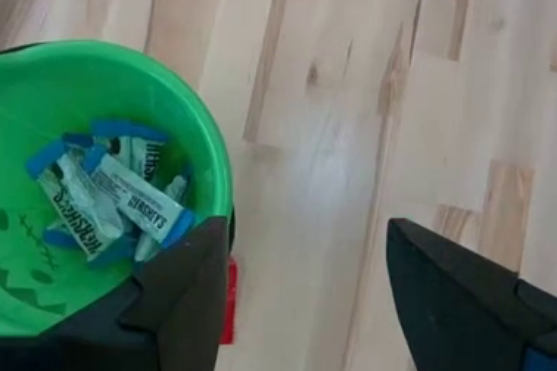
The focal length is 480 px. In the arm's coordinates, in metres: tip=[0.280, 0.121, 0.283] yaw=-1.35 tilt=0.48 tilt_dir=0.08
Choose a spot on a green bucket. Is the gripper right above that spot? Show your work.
Green bucket: pixel (34, 92)
Where the gripper would land: (255, 223)
Gap right in the image ~ -0.139 m
Gap up in the image ~ 0.079 m
Image right, in the arm's axes = (cos(yaw), sin(yaw)) = (cos(-1.35), sin(-1.35)) = (0.219, -0.976)
Image up, in the arm's axes = (-sin(yaw), cos(yaw)) = (0.976, 0.219)
Move = gap right * image right + gap up * image up = -0.139 * (0.219, -0.976) + 0.079 * (0.976, 0.219) = (0.047, 0.153) m
Goal = tip + move = (0.280, 0.121) + (0.047, 0.153) = (0.327, 0.274) m
Length of the move = sqrt(0.047**2 + 0.153**2) = 0.160 m
Lined up (within 0.02 m)? 0.160 >= 0.02, so no
